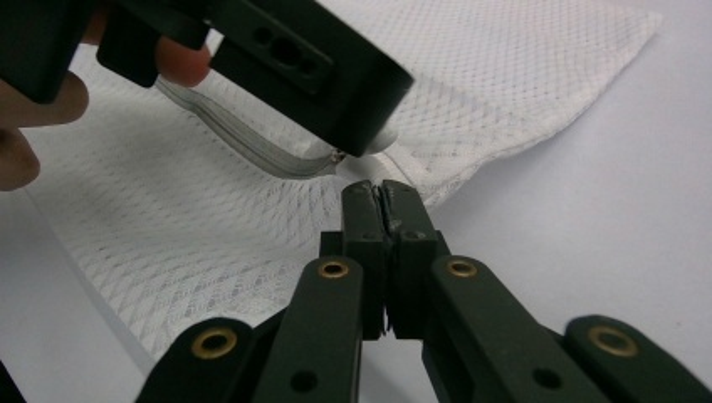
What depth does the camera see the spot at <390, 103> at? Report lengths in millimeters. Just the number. 83
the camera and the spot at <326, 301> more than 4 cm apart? Yes.
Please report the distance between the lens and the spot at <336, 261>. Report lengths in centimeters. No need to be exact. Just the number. 7
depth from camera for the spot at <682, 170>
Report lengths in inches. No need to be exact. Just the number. 7
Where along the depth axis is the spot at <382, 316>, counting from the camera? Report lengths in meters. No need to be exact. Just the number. 0.08
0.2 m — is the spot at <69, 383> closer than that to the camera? Yes.
